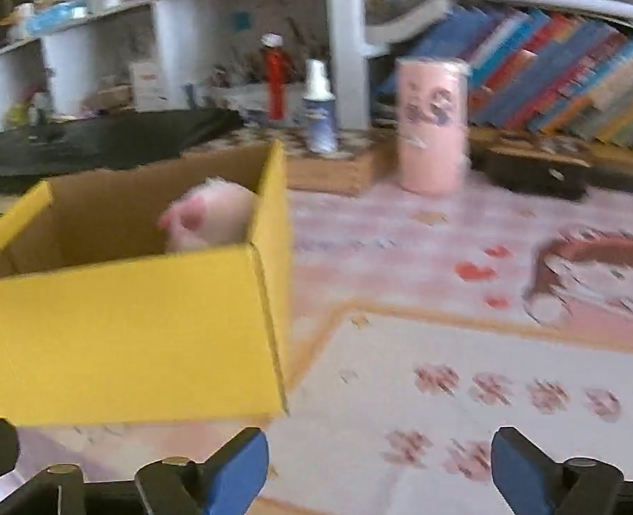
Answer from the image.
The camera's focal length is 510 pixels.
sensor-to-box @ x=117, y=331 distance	28 centimeters
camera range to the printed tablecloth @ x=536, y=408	29 centimeters
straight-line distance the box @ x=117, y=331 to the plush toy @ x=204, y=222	9 centimeters
